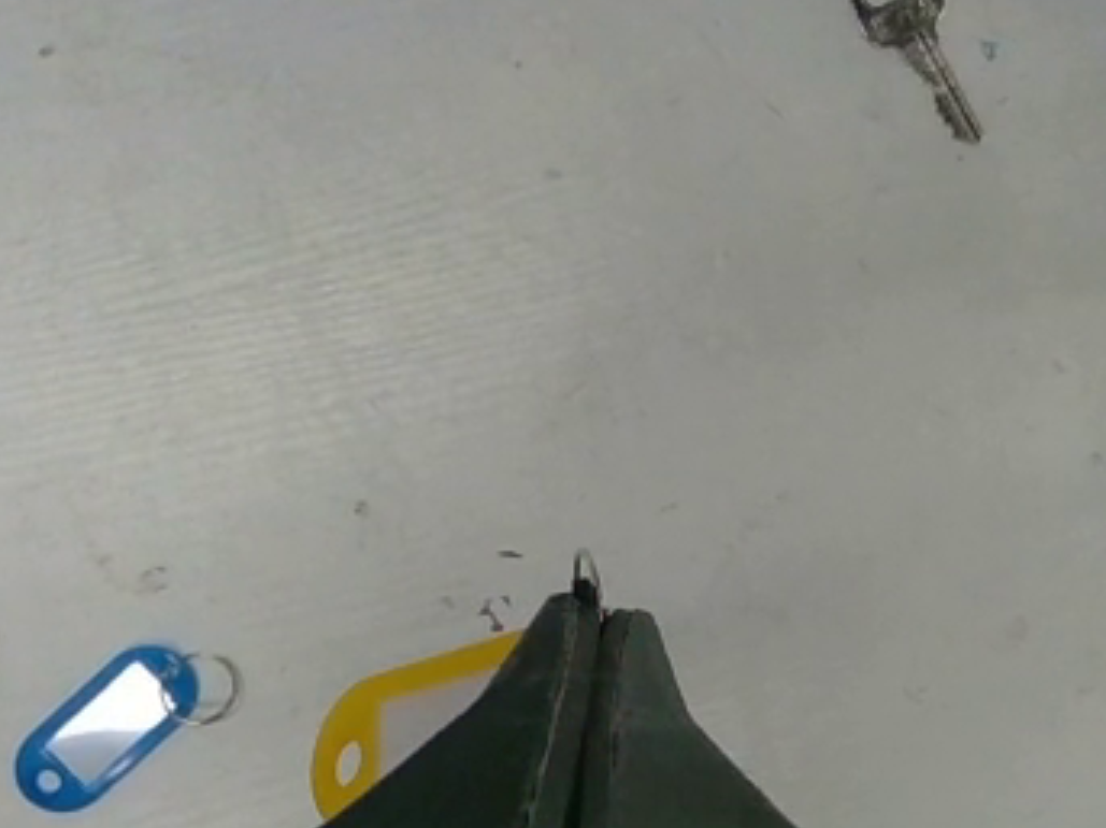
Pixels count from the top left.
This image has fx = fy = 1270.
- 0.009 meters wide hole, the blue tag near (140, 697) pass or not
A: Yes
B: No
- B: No
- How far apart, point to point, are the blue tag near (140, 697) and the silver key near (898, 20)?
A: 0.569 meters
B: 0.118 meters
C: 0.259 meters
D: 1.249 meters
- C: 0.259 meters
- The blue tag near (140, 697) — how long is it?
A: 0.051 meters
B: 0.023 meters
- A: 0.051 meters
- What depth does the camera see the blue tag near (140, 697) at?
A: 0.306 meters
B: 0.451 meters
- A: 0.306 meters
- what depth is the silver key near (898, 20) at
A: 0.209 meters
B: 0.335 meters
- B: 0.335 meters
